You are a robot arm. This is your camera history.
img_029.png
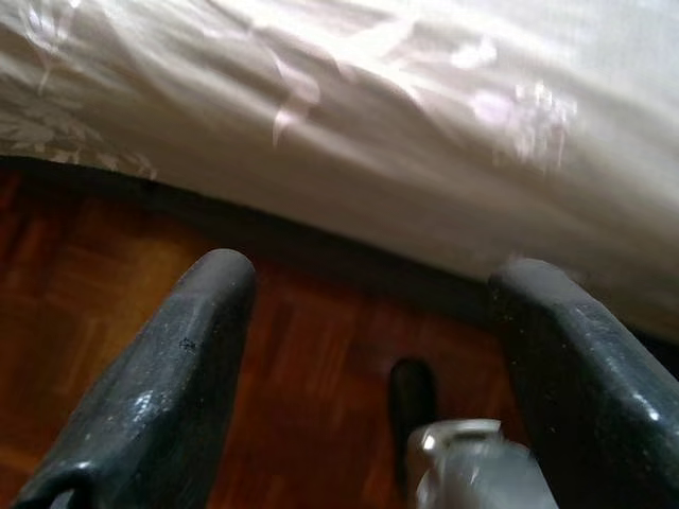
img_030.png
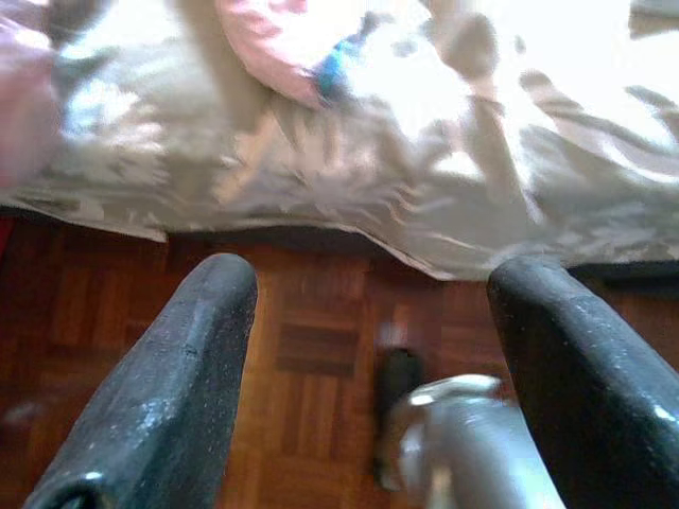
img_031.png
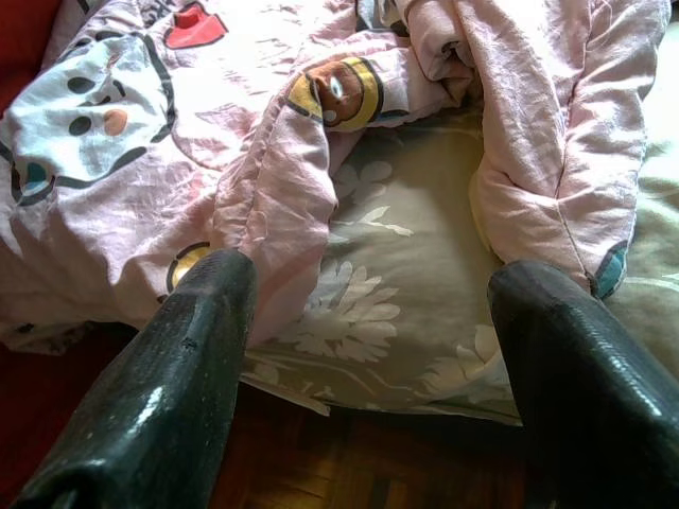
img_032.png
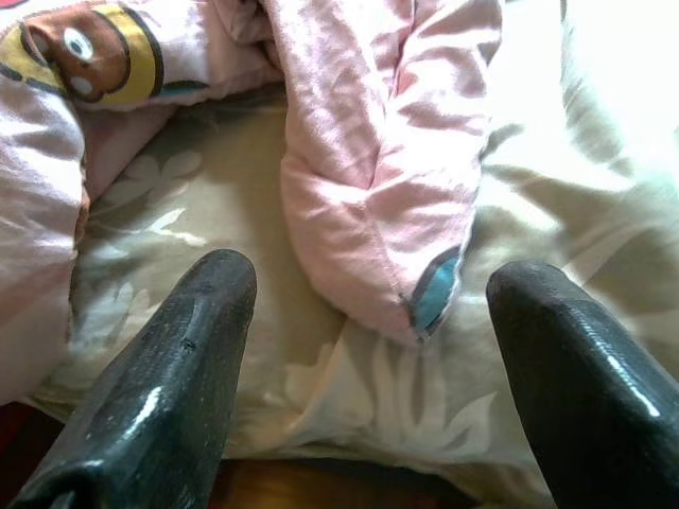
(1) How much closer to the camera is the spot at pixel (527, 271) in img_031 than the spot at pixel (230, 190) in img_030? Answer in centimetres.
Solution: 26.7 centimetres
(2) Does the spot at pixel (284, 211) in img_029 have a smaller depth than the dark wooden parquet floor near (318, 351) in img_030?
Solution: yes
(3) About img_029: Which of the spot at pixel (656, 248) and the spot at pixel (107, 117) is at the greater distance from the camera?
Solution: the spot at pixel (107, 117)
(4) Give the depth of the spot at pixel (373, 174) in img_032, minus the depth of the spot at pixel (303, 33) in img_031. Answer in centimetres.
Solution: -22.4 centimetres
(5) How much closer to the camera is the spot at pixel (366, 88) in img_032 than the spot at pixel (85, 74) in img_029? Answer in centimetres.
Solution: 13.0 centimetres
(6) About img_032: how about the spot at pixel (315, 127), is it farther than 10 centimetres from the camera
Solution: yes
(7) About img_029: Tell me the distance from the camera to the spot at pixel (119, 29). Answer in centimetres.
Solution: 30.5 centimetres
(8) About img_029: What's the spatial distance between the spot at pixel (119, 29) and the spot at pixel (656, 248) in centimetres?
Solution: 40.3 centimetres
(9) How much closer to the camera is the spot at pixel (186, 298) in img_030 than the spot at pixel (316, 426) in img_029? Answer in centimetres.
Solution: 60.0 centimetres
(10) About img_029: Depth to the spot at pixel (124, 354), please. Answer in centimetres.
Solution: 6.4 centimetres
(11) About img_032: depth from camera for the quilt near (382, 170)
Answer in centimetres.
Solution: 17.9 centimetres
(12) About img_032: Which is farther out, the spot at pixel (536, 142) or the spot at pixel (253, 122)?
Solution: the spot at pixel (253, 122)
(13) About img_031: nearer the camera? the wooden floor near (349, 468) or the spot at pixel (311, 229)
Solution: the spot at pixel (311, 229)
